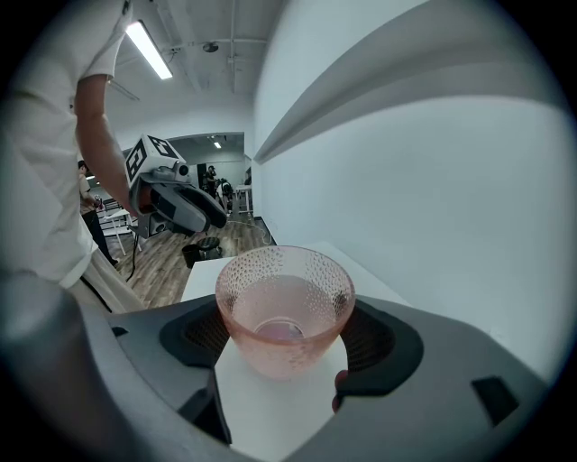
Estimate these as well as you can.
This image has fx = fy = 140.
1. I want the one farther from the camera, the surface at (x=317, y=244) or the cup @ (x=284, y=312).
the surface at (x=317, y=244)
2. What distance separates the surface at (x=270, y=101) from the camera?
1040 mm
3. Find the depth of the surface at (x=273, y=221).
2083 mm
4. Less than 50 mm between the lens and the surface at (x=276, y=312)?
no
5. Work out how far the surface at (x=325, y=180) is from the camera's viewpoint.
723 mm
6. Estimate the true distance between the surface at (x=317, y=244) and the cup @ (x=284, y=312).
555 mm
7. I'm trying to figure out if the surface at (x=217, y=221) or the surface at (x=326, y=313) is closer to the camera. Which?
the surface at (x=326, y=313)
8. what is distance between the surface at (x=326, y=313) and the surface at (x=325, y=180)
741 mm
